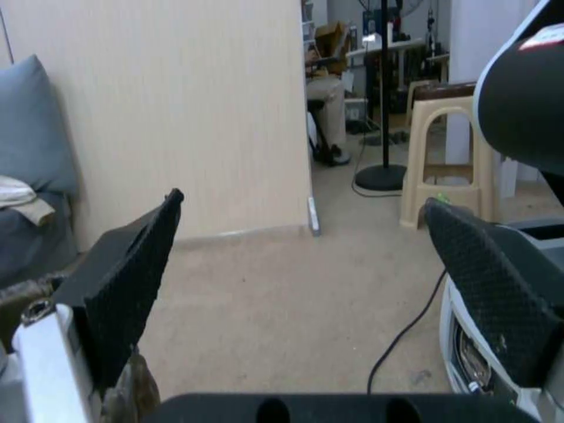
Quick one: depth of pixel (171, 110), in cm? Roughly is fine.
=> Estimated at 126 cm.
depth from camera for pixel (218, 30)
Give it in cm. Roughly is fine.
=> About 120 cm.
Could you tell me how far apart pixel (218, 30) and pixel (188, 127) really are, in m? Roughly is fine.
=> About 0.34 m apart.
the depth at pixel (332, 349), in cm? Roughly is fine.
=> It's about 72 cm away.
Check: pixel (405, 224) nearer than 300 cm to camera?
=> Yep.
